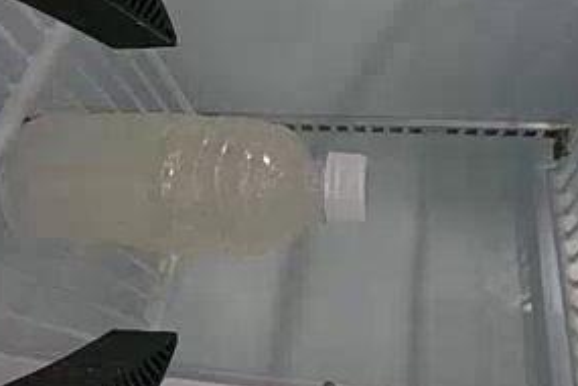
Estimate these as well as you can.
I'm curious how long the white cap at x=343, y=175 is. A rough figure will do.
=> 3 cm
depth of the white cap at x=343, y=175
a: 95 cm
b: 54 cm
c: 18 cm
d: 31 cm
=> c
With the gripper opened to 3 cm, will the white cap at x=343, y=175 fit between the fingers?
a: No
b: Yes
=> b
